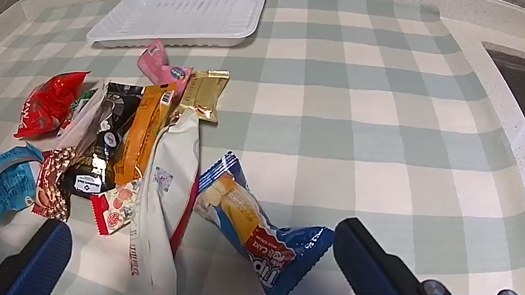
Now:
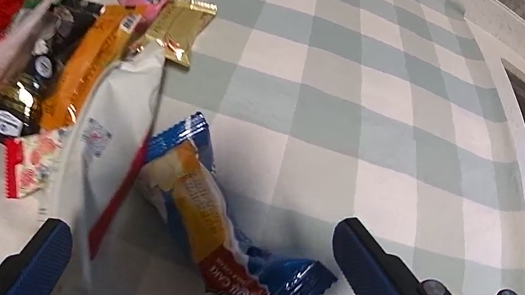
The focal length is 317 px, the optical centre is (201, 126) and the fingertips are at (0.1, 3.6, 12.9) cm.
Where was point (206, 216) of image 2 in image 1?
[244, 212]
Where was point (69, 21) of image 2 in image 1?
[121, 103]
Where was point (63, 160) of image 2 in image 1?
[141, 200]
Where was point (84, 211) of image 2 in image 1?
[165, 231]
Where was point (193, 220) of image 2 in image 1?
[237, 217]
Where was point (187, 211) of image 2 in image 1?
[232, 213]
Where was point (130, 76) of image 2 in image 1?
[177, 135]
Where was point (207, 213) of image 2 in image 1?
[245, 210]
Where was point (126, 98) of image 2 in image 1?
[177, 151]
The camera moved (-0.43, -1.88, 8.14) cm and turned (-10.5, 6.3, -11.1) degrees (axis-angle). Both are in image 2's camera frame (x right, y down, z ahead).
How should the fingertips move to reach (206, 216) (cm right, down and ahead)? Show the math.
In image 1: (244, 212)
Lens distortion: small
Without the rotation = (244, 212) rotated by (10.5, -6.3, 11.1) degrees = (197, 155)
Parallax in y = 155 - 216 = -61 px
Pixels from centre = 155 - 126 = 29 px
Depth = (focal length * move down - pixels from centre * move ahead) / parallax = (317 * (-1.88) - 29 * 8.14) / (-61) = (-595.96 - 236.06) / (-61) = -832.02 / (-61) = 13.6 cm
Right of the camera = (x - centre x) * depth / focal length = (206 - 201) * 13.6 / 317 = 0.2 cm
Down from the camera = (y - centre y) * depth / focal length = (216 - 126) * 13.6 / 317 = 3.9 cm
Offset = (right, down, depth) - fingertips = (0.2, 3.9, 13.6) - (0.1, 3.6, 12.9) = (0.1, 0.3, 0.7) cm
Would closing now pinch that exact spot? maybe
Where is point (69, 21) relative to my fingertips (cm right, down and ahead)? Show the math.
In image 1: (121, 103)
Lens distortion: too large to triangulate
Depth by eye ≈ 22.8 cm
Right of the camera ≈ -10.6 cm
Down from the camera ≈ -8.4 cm
Offset = (right, down, depth) - fingertips = (-10.6, -8.4, 22.8) - (0.1, 3.6, 12.9) = (-10.7, -12.0, 9.9) cm
Would closing now pinch that exact spot? no
